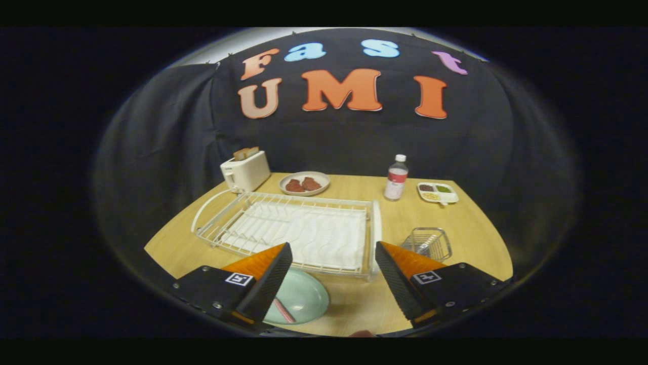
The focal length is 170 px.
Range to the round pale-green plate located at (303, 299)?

23.4 cm

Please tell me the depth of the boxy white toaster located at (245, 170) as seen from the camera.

57.3 cm

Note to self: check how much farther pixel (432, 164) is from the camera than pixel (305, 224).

23.5 cm

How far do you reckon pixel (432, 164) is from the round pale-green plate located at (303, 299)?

78.5 cm

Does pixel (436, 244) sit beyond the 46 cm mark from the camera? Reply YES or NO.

NO

